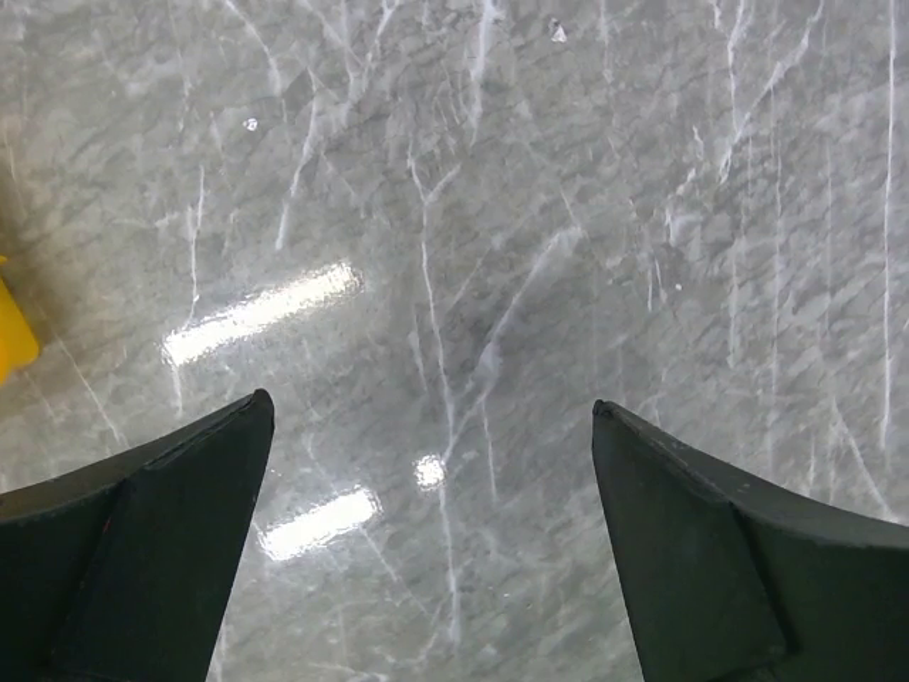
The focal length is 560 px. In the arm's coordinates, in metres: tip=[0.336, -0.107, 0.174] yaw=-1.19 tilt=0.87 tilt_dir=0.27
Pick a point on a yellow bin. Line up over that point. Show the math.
Yellow bin: at (26, 347)
Where the gripper would land: (405, 372)
Error right in the image ≈ -0.189 m
Error up in the image ≈ 0.012 m
Image right, in the arm's axes = (cos(yaw), sin(yaw)) = (cos(-1.19), sin(-1.19)) = (0.372, -0.928)
Image up, in the arm's axes = (-sin(yaw), cos(yaw)) = (0.928, 0.372)
Move = error right · image right + error up · image up = -0.189 · (0.372, -0.928) + 0.012 · (0.928, 0.372) = (-0.059, 0.180) m
Goal = tip + move = (0.336, -0.107) + (-0.059, 0.180) = (0.277, 0.073) m
Distance to move = √((-0.059)² + 0.180²) = 0.189 m
Lined up already (within 0.02 m)? 0.189 ≥ 0.02, so no
